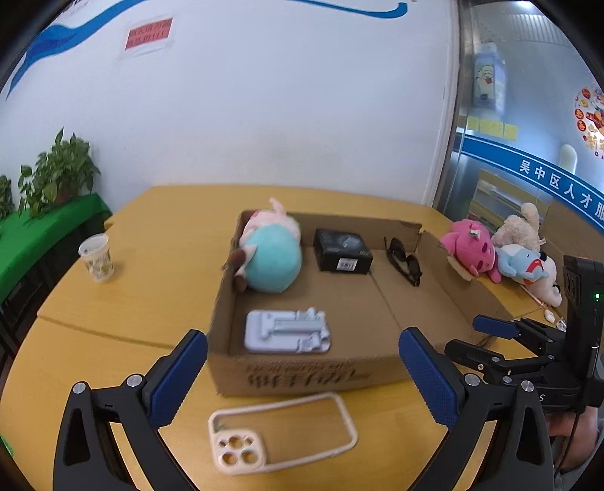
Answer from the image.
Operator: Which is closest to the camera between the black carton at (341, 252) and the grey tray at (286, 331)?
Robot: The grey tray.
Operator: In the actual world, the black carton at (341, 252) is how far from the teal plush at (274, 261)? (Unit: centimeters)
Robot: Approx. 15.5 cm.
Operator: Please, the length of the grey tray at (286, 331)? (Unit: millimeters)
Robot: Approx. 108 mm.
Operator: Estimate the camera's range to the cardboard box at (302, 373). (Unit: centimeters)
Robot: Approx. 19.4 cm.
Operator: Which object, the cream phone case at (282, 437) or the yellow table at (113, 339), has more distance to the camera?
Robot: The yellow table.
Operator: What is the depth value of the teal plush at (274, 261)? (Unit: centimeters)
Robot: Approx. 31.9 cm.
